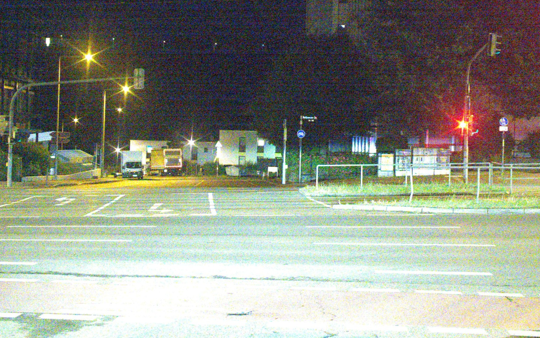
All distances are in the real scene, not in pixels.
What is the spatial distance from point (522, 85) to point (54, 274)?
147 feet

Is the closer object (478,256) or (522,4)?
(478,256)

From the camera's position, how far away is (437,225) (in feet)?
67.8

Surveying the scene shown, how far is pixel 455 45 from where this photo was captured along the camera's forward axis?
2094 inches

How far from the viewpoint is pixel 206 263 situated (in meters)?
14.1

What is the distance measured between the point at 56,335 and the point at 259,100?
7149 centimetres

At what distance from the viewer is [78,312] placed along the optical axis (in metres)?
9.77

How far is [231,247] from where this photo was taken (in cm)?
1639

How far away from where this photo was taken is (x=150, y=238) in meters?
17.8

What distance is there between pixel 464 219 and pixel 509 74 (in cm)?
3379

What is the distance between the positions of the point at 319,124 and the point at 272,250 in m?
42.9

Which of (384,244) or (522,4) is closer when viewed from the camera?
(384,244)

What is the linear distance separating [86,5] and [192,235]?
1153cm

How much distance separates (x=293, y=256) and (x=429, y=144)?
39.8 m

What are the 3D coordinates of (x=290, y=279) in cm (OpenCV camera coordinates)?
(25, 135, 1264)

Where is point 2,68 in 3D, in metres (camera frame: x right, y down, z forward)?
(-17.65, -6.59, 67.62)

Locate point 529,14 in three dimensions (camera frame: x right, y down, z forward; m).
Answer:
(13.57, -8.01, 53.63)

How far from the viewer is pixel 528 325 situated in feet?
31.9

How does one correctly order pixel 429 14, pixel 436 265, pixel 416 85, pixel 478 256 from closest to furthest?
pixel 436 265 → pixel 478 256 → pixel 416 85 → pixel 429 14

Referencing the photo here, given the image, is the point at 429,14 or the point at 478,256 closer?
the point at 478,256

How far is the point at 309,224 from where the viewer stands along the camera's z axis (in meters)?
21.1

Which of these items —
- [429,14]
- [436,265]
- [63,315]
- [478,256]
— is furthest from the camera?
[429,14]

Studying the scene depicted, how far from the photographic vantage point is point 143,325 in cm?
908
